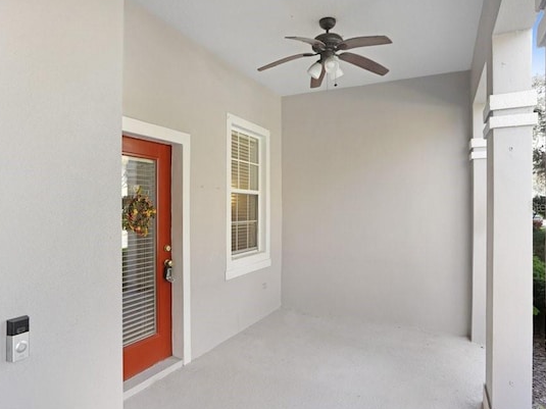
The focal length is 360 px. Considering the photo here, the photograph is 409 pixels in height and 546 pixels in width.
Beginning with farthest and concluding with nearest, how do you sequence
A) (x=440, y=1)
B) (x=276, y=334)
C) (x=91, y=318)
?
(x=276, y=334) → (x=440, y=1) → (x=91, y=318)

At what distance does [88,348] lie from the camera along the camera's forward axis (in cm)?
157

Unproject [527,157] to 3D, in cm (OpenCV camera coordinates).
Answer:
(149, -28, 219)

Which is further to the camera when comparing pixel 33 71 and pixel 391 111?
pixel 391 111

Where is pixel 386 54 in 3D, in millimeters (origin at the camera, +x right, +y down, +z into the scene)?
(1116, -1482, 3648)

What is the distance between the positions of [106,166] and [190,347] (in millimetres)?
2163

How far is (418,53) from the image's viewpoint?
11.9 ft

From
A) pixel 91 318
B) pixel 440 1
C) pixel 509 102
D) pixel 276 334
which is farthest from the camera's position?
pixel 276 334

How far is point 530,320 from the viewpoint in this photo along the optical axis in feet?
7.27

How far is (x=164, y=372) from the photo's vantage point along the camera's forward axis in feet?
9.72

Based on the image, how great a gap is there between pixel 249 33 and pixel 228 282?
243cm

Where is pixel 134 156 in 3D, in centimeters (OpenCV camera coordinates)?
(-110, -38, 285)

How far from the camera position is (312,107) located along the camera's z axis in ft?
15.8

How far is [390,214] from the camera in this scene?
14.5 ft

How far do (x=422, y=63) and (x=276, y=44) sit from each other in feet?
5.22

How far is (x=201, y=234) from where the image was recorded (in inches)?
136

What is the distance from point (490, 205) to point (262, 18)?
2.18m

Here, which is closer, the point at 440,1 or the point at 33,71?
the point at 33,71

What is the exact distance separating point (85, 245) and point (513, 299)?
2387 mm

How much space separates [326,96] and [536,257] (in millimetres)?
2946

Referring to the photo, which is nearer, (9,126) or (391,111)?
(9,126)

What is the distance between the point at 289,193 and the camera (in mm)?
4975

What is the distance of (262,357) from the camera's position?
3377 mm
